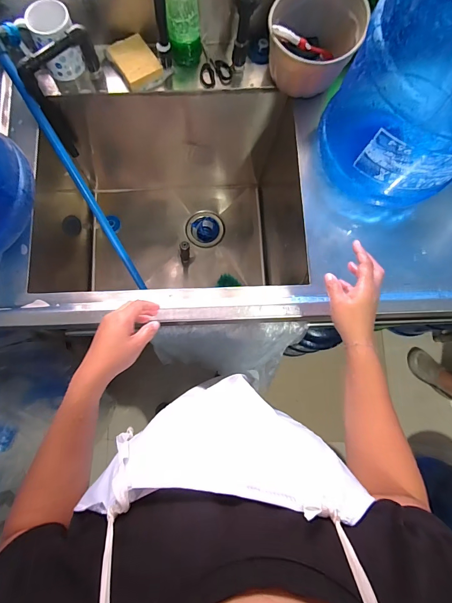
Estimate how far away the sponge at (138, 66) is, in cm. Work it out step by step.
Edge pixels: (117, 41), (150, 88)
True size across the line of sight: about 11.7 cm
Size in pixels = sqrt((150 - 117)^2 + (88 - 41)^2) = 57 px
Focal length: about 320 px
Distance = focal length * true size / size in pixels = 320 * 11.7 / 57 = 65.7 cm
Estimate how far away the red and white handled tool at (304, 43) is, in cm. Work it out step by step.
Edge pixels: (271, 28), (331, 59)
True size across the line of sight: about 12.8 cm
Size in pixels = sqrt((331 - 271)^2 + (59 - 28)^2) = 68 px
Distance = focal length * true size / size in pixels = 320 * 12.8 / 68 = 60.2 cm
